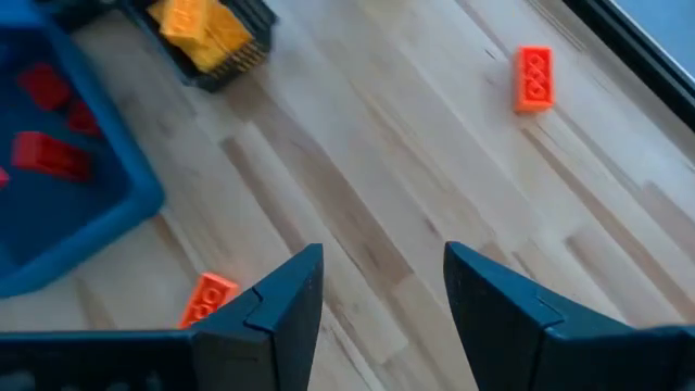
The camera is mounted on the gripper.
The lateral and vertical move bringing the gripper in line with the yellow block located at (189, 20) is one hundred eighty millimetres to the left and ninety-eight millimetres up.
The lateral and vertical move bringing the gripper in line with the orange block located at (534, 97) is one hundred seventy-two millimetres to the right and twenty-four millimetres up.
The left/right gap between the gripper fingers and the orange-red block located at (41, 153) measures two hundred ninety-five millimetres to the left.
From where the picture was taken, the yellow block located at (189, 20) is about three hundred fifty-seven millimetres away.
